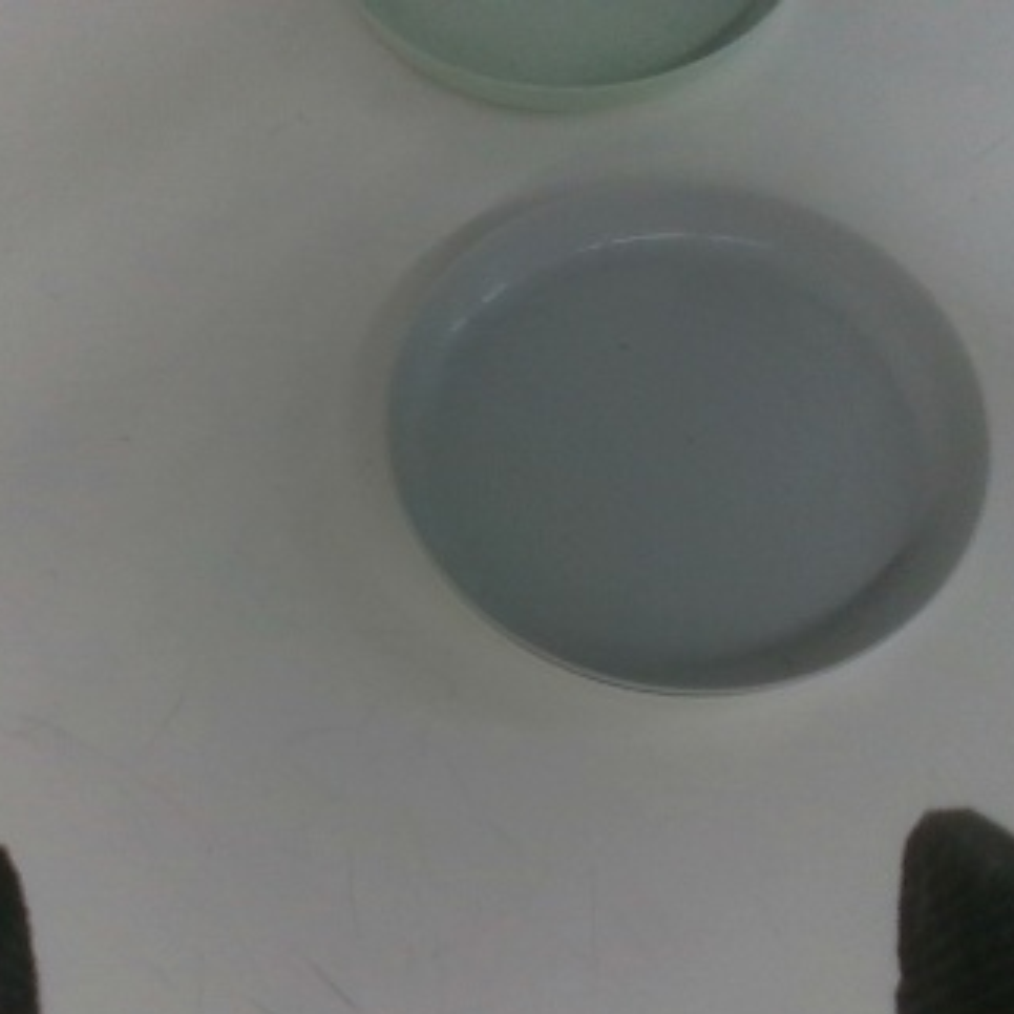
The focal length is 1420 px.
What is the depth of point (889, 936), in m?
0.383
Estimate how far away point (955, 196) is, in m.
0.494
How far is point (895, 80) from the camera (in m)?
0.519
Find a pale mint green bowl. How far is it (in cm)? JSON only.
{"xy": [527, 51], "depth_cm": 53.6}
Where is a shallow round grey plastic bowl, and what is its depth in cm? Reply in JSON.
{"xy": [688, 407], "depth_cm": 45.5}
